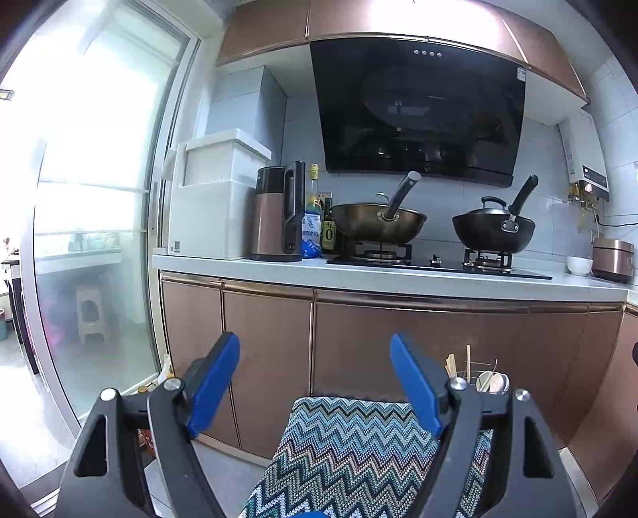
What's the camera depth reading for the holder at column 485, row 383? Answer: 39.8 cm.
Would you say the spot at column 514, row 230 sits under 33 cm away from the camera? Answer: No.
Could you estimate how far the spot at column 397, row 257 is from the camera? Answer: 82.6 cm.
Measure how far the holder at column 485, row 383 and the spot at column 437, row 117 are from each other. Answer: 81.8 cm.
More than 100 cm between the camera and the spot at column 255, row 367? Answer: No.
